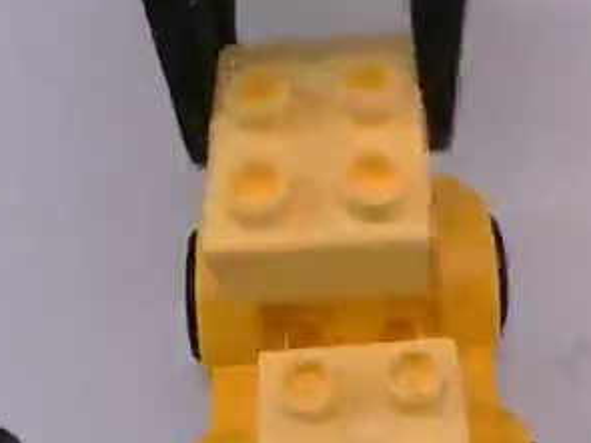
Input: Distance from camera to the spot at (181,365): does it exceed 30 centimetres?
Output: Nope.
